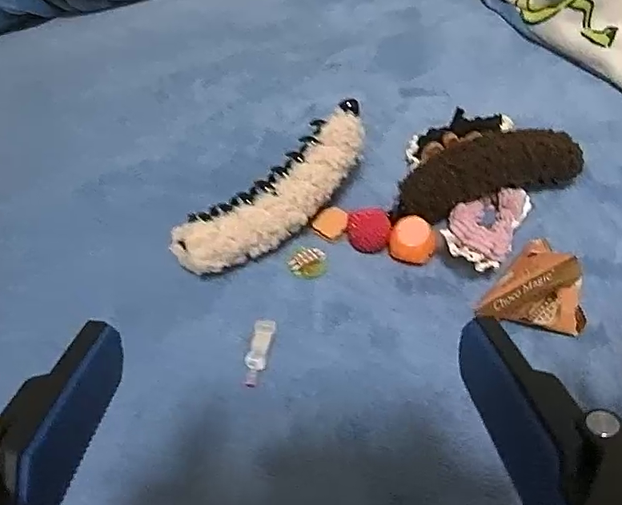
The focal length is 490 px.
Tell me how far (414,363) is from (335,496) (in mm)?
73

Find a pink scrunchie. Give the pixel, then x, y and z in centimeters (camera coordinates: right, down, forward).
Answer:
(493, 234), at (9.2, -0.8, 23.8)

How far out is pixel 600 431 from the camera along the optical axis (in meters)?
0.072

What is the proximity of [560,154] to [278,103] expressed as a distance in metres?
0.204

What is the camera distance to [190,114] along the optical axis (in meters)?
0.351

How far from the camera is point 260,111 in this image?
1.143ft

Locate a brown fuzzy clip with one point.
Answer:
(498, 166)

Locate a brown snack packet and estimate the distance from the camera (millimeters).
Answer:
[534,290], 216 millimeters

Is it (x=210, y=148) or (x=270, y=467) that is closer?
(x=270, y=467)

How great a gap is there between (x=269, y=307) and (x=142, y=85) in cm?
24.6

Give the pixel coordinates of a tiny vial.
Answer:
(259, 348)

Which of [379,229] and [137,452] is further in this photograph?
[379,229]

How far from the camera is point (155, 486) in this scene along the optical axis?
0.193m

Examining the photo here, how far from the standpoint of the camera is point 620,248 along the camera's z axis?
0.255 metres

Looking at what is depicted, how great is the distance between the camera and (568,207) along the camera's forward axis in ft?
0.910

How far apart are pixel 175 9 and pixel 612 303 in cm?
49.2

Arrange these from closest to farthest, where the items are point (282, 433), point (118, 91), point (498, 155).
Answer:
point (282, 433), point (498, 155), point (118, 91)

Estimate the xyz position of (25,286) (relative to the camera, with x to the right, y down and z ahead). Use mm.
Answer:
(-169, 25, 259)

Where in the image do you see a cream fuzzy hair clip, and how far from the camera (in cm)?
(274, 206), 25.7 cm

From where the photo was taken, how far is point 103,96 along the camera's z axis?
376 mm

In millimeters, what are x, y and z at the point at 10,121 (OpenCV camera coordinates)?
(-265, -109, 366)

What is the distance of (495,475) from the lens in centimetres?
19.0
